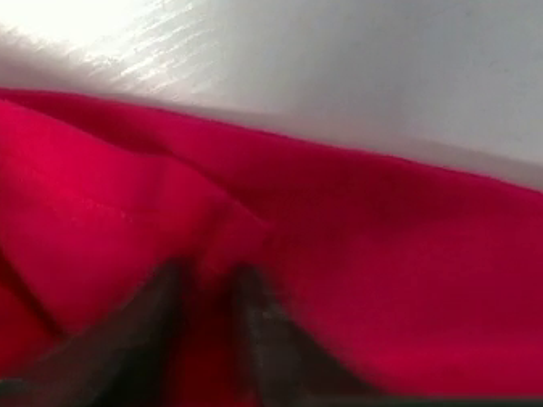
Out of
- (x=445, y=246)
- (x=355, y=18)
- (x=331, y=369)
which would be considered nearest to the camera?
(x=331, y=369)

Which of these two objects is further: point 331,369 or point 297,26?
point 297,26

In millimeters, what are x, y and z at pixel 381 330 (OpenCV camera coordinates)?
(27, 32, 160)

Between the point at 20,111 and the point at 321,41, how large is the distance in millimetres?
65

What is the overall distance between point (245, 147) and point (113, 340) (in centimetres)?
6.0

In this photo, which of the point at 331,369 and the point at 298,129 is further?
the point at 298,129

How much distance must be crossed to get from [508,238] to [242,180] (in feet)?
0.208

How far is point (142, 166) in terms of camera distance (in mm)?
137

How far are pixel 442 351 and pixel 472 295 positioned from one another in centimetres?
1.8

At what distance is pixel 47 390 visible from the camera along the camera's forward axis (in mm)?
73

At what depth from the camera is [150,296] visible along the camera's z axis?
0.381ft

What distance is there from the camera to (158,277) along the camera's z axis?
5.06 inches

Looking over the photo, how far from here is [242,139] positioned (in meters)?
0.140

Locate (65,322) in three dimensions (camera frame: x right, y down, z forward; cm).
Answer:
(-4.9, 2.8, 14.6)

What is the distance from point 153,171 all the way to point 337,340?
6.4 centimetres

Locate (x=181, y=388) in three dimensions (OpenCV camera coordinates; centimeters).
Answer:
(-2.1, 4.3, 14.5)

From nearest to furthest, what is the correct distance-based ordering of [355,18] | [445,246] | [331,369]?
1. [331,369]
2. [355,18]
3. [445,246]

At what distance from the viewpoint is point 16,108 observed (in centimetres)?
12.8

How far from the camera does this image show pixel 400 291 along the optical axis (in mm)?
156

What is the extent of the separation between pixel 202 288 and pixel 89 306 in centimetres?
2.7

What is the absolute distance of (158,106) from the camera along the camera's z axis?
142mm

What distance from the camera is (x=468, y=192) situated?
14.6 cm
